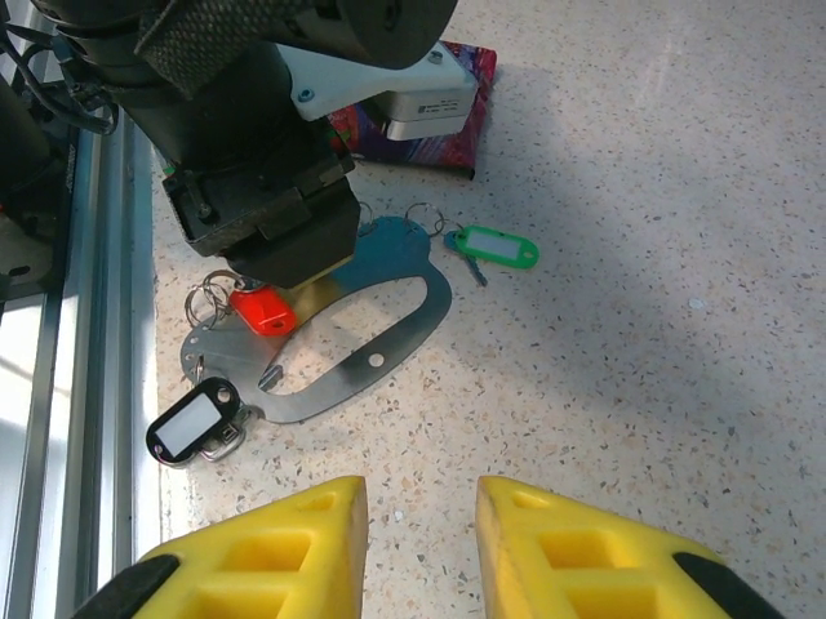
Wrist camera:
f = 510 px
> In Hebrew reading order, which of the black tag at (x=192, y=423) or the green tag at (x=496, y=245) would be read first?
the green tag
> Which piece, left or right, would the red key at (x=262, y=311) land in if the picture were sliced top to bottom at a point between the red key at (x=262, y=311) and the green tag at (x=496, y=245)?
left
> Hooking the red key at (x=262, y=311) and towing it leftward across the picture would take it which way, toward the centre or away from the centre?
away from the centre
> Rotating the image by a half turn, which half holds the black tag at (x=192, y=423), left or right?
right
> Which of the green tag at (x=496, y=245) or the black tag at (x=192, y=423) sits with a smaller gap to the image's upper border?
the green tag
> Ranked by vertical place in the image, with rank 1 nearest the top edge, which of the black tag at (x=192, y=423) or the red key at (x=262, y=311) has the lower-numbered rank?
the red key
